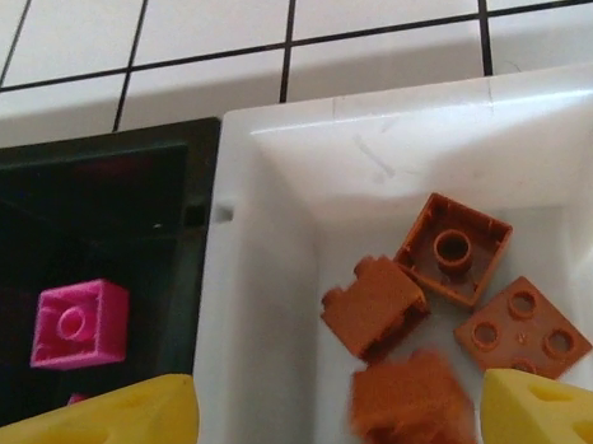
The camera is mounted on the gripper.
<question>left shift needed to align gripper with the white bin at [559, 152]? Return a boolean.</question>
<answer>false</answer>
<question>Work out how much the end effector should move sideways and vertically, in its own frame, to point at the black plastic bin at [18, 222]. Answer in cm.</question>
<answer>13.2 cm to the left, then 2.5 cm down</answer>
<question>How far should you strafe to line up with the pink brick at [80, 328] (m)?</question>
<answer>0.104 m to the left</answer>
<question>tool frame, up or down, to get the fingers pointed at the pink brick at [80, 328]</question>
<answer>down</answer>
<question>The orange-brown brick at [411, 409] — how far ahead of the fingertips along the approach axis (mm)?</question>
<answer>42 mm</answer>
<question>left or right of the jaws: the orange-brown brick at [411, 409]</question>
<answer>right</answer>
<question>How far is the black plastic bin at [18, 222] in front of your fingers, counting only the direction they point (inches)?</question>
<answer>4.7 in</answer>
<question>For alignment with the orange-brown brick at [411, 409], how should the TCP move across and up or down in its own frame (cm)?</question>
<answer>2.4 cm to the right, then 4.9 cm down</answer>
